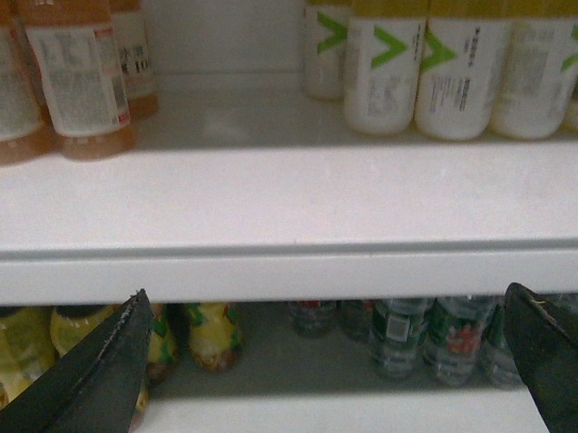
So how far away from us is pixel (472, 379) in this picture, in centimeters? Tell me briefly.
Answer:
Somewhere near 51.4cm.
Which is the far one, pixel (547, 133) or pixel (157, 269)? Tell me briefly.
Answer:
Pixel (547, 133) is deeper.
How far is pixel (359, 112) beyond pixel (194, 264) as seen from the camera, in centimeters? Tell me briefly.
Answer:
Approximately 13.2cm.
camera to pixel (339, 402) distance pls
I need it in centimeters. Tell me briefly.
Answer:
It's 49.3cm away.
Pixel (383, 382) is how far from the camera, in centimeters? Tell me briefly.
Answer:
That's 51.6cm.
